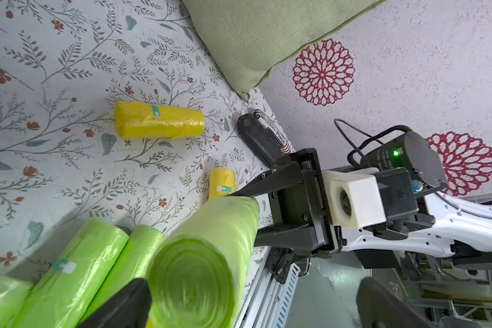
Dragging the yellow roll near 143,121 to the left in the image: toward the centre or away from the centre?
Away from the centre.
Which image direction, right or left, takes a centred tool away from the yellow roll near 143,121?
Right.
